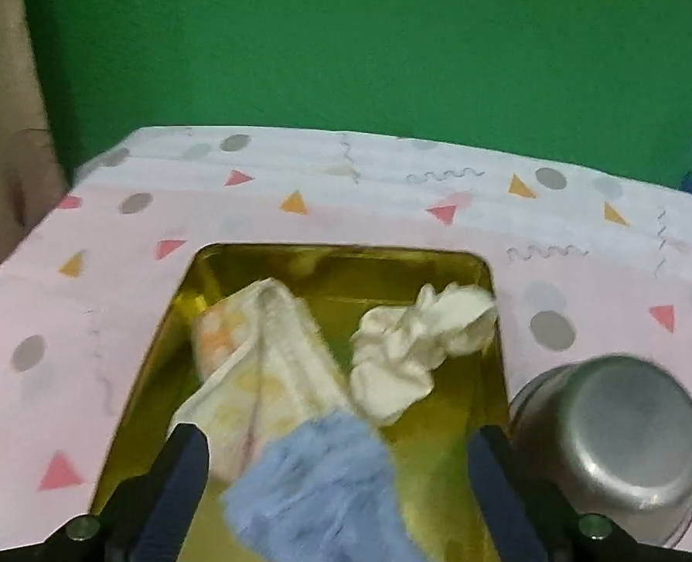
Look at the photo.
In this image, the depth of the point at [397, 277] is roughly 11 inches.
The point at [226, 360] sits 10 inches from the camera.
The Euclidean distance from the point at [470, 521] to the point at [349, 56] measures 16 inches.
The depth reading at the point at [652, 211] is 14 inches.
